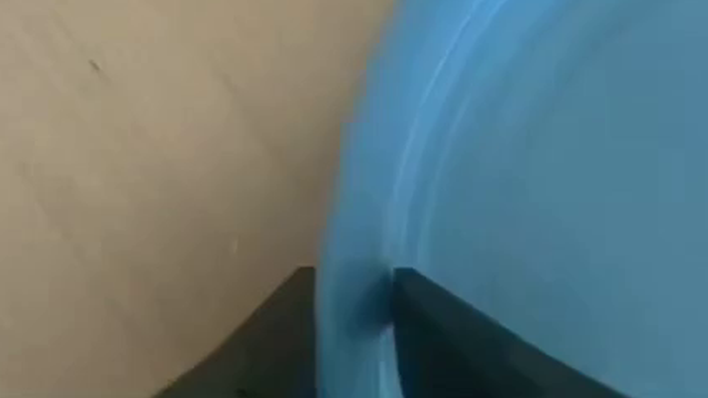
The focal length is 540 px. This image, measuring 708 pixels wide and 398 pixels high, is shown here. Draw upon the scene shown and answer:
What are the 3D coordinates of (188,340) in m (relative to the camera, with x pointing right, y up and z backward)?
(-0.036, -0.031, -0.113)

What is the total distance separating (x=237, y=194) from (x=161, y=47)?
37 millimetres

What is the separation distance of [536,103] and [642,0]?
3.2 centimetres

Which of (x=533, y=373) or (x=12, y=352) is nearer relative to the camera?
(x=533, y=373)

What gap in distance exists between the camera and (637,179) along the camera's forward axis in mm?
121

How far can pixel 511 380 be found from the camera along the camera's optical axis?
2.53 inches

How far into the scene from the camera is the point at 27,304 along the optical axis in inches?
4.28

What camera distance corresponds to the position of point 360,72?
0.122 metres

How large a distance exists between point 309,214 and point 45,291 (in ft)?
0.193

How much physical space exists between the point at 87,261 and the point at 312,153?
0.054 meters

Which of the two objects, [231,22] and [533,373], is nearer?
[533,373]

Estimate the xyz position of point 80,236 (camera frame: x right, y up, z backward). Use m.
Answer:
(-0.059, -0.008, -0.111)

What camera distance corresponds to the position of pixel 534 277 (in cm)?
11.7

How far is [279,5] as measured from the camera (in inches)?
4.74

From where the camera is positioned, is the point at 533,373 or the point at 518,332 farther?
the point at 518,332

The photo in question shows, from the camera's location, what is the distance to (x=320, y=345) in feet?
0.315

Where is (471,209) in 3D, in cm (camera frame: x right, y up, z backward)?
(2.4, -0.2, -11.4)

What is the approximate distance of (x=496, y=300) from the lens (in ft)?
0.379

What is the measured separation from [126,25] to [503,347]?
10.0 cm

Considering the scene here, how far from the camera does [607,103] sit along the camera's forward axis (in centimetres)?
11.9

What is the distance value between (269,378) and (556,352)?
7.8 centimetres
